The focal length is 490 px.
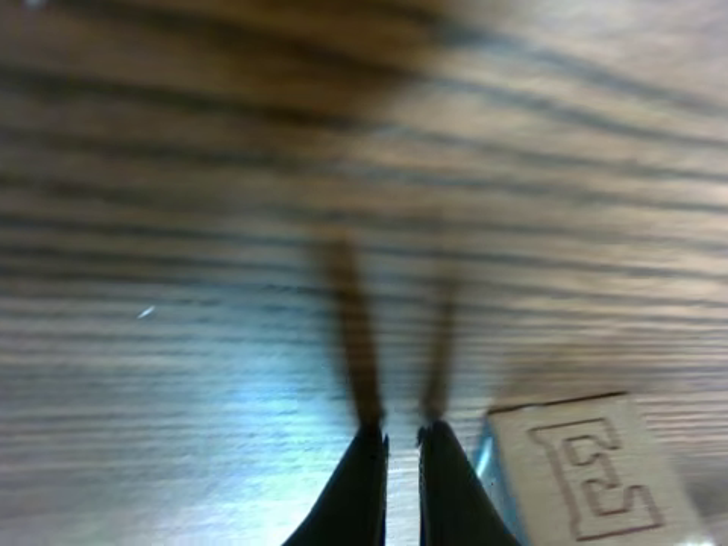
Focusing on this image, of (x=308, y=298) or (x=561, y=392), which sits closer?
(x=308, y=298)

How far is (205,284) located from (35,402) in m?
0.04

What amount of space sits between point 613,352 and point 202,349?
0.227 ft

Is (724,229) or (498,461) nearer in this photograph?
(724,229)

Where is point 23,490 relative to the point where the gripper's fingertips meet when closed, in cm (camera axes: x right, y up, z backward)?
(-6.9, -0.7, 0.0)

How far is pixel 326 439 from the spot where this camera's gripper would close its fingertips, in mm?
12

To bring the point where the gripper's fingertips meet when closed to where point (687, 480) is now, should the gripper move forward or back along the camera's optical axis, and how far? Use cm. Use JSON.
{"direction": "forward", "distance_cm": 4.6}

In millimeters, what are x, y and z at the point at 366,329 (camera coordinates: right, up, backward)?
(0, -8, -73)

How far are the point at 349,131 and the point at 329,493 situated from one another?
0.157ft

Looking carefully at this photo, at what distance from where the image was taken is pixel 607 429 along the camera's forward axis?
9.3 centimetres

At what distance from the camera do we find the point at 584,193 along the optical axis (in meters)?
0.06

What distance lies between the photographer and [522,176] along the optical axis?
0.184 feet

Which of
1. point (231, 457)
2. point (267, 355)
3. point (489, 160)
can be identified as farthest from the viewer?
point (231, 457)

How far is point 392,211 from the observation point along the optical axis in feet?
0.19

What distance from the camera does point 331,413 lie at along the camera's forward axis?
8.9 centimetres

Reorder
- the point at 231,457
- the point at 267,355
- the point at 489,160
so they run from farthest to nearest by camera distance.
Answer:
the point at 231,457
the point at 267,355
the point at 489,160

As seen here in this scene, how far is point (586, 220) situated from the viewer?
0.203 ft

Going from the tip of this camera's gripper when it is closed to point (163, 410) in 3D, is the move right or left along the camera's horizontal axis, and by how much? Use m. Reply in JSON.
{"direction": "left", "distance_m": 0.038}

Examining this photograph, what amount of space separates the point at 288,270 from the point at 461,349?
0.107 ft

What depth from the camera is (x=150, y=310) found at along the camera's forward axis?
6.5cm

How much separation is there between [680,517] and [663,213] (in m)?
0.06

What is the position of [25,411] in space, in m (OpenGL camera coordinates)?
(-0.052, -0.021, -0.078)

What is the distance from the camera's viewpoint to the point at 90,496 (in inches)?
3.95

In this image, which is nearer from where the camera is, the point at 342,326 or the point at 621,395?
the point at 342,326

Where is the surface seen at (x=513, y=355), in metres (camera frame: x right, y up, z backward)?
(0.025, -0.014, -0.082)

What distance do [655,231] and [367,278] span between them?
40 mm

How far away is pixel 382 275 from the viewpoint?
0.213 feet
